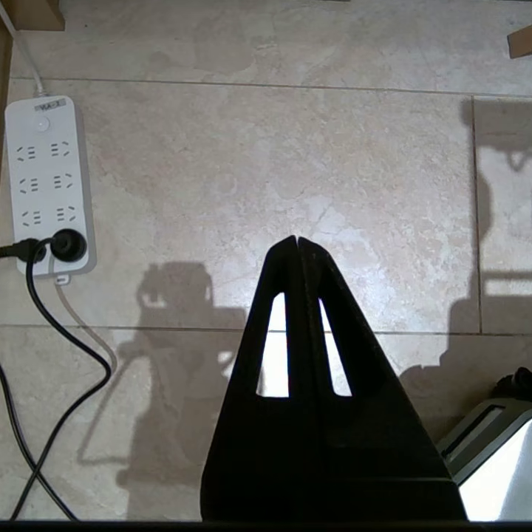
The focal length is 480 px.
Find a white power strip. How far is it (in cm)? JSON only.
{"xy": [50, 194], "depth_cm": 59.3}
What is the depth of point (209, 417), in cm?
60.5
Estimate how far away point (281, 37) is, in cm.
66.1
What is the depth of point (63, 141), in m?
0.600
